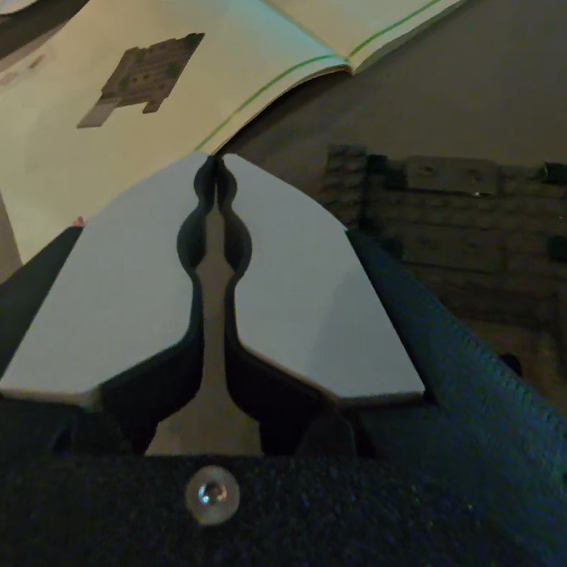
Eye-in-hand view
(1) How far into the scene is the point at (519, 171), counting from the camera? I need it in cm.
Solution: The camera is 18.5 cm from the point at (519, 171).
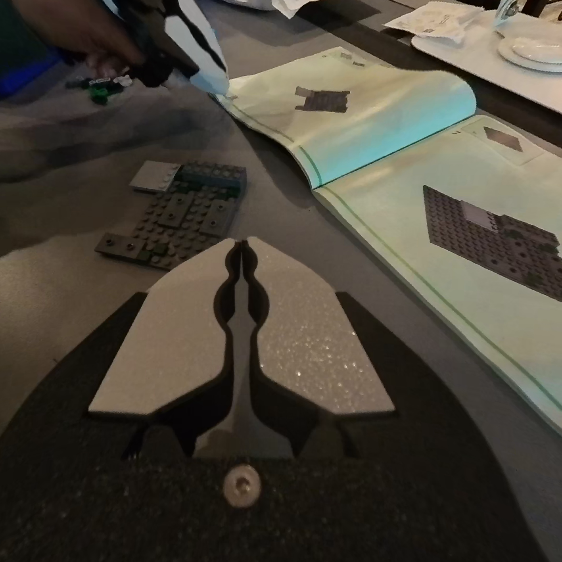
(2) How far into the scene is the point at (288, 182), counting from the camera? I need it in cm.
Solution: The camera is 25.0 cm from the point at (288, 182).
